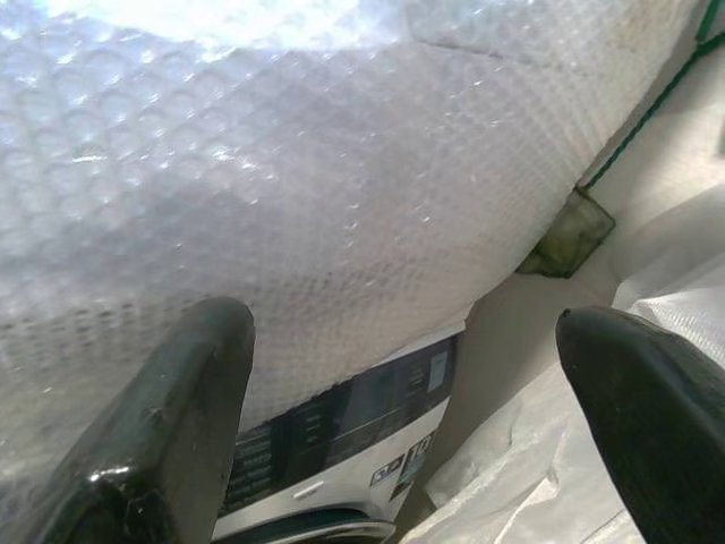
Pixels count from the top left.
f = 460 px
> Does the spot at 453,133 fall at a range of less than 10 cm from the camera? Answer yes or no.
No.
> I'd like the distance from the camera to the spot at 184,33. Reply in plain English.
Relative to the camera, the spot at 184,33 sits at a depth of 12.0 cm.
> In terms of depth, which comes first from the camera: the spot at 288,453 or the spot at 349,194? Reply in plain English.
Between the spot at 288,453 and the spot at 349,194, the lens is nearest to the spot at 349,194.
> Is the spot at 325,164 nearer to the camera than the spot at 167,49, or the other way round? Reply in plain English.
Of the spot at 167,49 and the spot at 325,164, the camera is closer to the spot at 167,49.
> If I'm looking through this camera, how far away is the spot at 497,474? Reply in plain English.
In camera coordinates, the spot at 497,474 has a depth of 43.3 cm.
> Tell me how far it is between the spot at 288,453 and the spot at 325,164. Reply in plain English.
Between the spot at 288,453 and the spot at 325,164, the distance is 24.6 cm.
